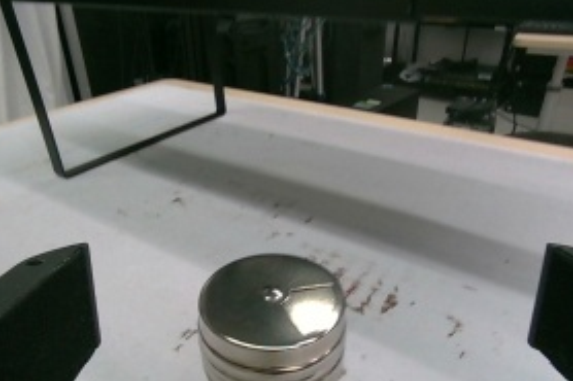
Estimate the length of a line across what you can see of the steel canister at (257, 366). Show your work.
Physical span ≈ 3.8 cm
Edge pixels: (203, 366), (341, 366)
Span in pixels = 341 − 203 = 138 px
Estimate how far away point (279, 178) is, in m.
0.37
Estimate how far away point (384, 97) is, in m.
1.72
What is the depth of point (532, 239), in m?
0.28
